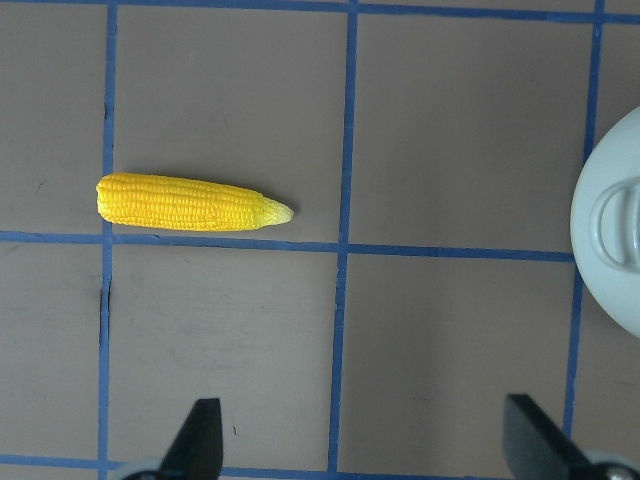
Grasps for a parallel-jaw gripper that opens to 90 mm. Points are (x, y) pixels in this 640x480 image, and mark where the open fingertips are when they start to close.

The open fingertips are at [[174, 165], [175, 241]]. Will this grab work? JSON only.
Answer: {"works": true}

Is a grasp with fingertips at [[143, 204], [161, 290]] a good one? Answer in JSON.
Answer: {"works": false, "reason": "finger_hits_object"}

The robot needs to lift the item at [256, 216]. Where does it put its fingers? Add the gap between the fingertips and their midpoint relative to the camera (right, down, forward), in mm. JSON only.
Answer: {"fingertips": [[198, 241], [203, 170]], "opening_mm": 70, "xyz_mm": [-121, -32, 453]}

